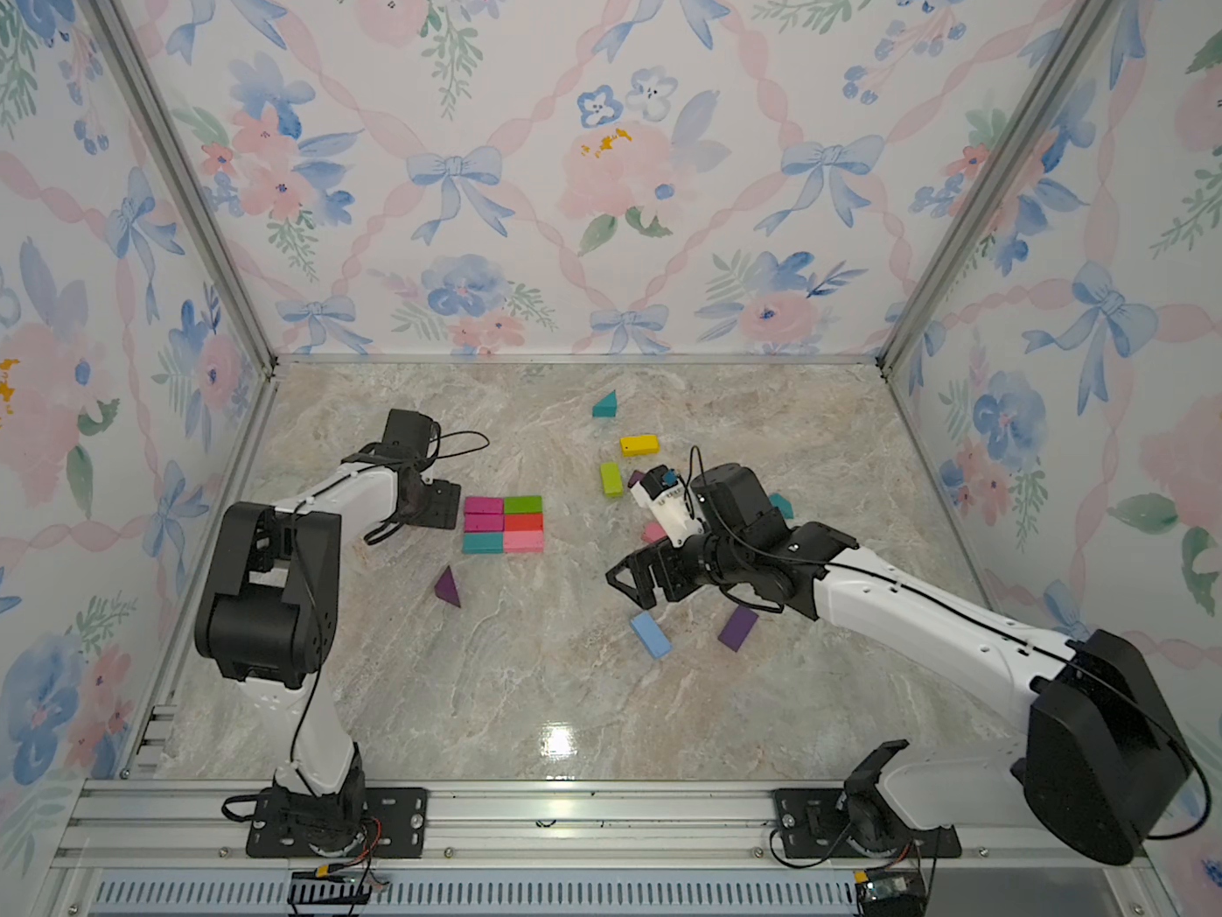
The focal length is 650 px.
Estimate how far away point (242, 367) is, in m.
1.21
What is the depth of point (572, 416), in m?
1.15
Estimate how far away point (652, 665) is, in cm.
87.8
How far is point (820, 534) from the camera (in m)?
0.62
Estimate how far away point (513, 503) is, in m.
1.04
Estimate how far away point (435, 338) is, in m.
1.24
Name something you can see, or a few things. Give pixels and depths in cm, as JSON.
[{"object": "purple triangular block", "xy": [445, 588], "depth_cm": 92.3}, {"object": "lime green small block", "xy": [611, 474], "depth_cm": 106.3}, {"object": "yellow small block", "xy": [631, 447], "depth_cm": 109.8}]
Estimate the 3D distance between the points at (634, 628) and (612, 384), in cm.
46.6
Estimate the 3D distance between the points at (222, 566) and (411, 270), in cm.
71.0
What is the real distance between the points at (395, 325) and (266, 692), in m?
0.79
